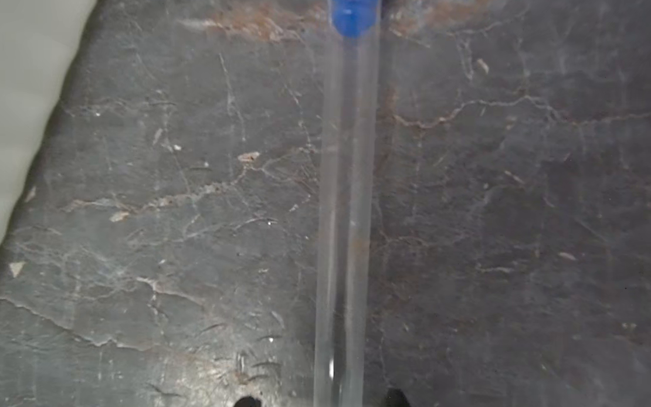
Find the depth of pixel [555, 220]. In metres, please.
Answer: Pixel [555, 220] is at a depth of 0.116 m.
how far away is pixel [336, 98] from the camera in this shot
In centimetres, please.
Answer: The camera sees pixel [336, 98] at a depth of 12.1 cm.
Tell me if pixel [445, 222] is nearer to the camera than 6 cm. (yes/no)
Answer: No.
